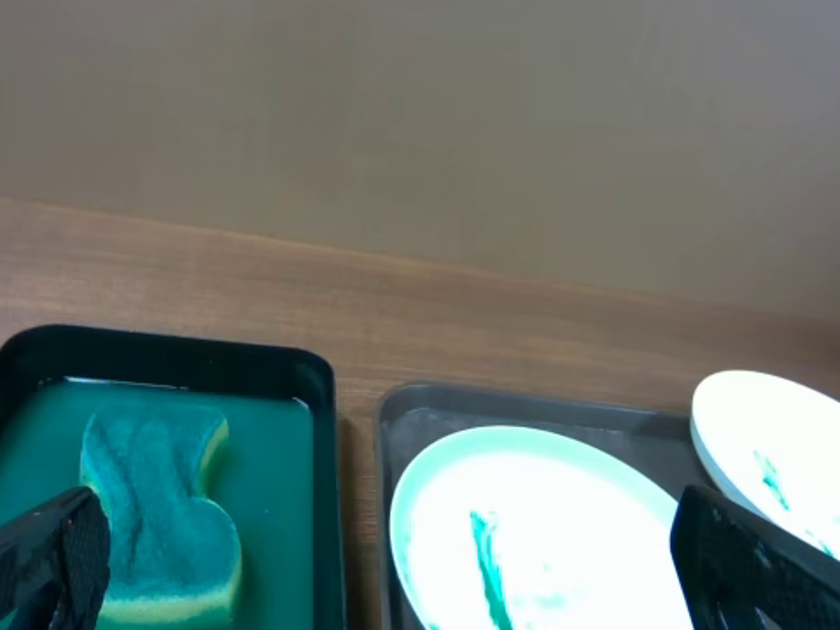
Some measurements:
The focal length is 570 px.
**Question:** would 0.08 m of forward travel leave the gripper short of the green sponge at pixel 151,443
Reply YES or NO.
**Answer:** YES

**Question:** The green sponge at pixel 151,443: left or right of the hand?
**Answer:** left

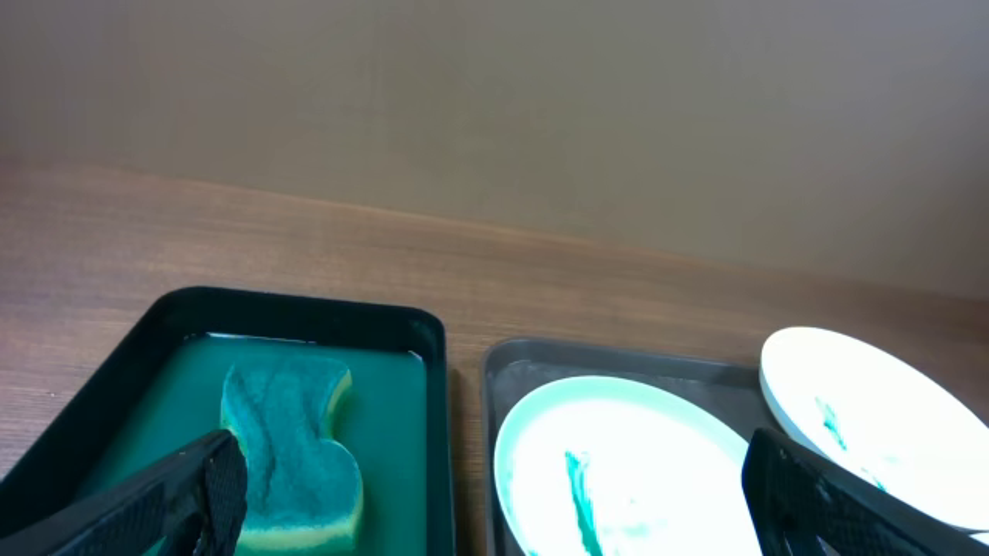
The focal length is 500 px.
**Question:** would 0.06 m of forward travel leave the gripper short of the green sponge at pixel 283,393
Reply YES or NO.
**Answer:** YES

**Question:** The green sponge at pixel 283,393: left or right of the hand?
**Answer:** left

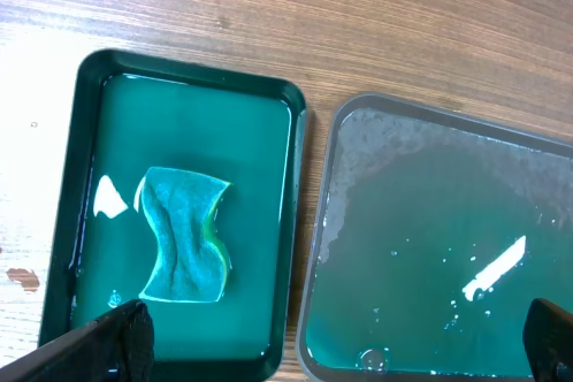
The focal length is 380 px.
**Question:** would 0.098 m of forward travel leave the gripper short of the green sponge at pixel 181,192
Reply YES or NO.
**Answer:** YES

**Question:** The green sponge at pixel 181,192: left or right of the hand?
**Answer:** left

